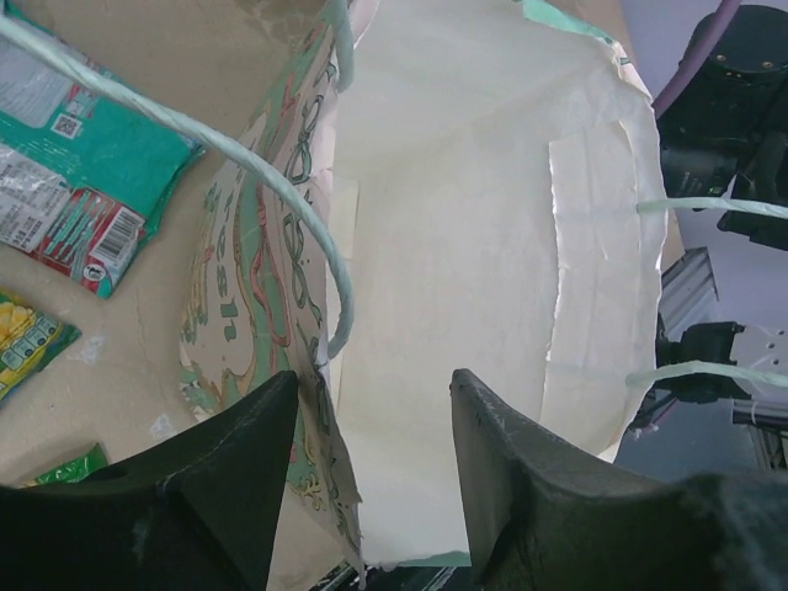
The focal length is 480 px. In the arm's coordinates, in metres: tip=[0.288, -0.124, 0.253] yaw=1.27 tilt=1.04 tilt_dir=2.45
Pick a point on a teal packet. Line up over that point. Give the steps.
Teal packet: pixel (91, 171)
Going straight down, the gripper lands at: (202, 358)
Gap right in the picture: about -0.076 m
Gap up in the picture: about 0.109 m
Picture right, in the arm's axes = (cos(yaw), sin(yaw)) = (cos(1.27), sin(1.27)) = (0.296, 0.955)
Picture up, in the arm's axes = (-sin(yaw), cos(yaw)) = (-0.955, 0.296)
Move = gap right * picture right + gap up * picture up = -0.076 * (0.296, 0.955) + 0.109 * (-0.955, 0.296) = (-0.127, -0.040) m
Target = tip + move = (0.288, -0.124) + (-0.127, -0.040) = (0.161, -0.164) m
Length of the move = sqrt((-0.127)^2 + (-0.040)^2) = 0.133 m
Already lined up (within 0.02 m)? 0.133 >= 0.02, so no
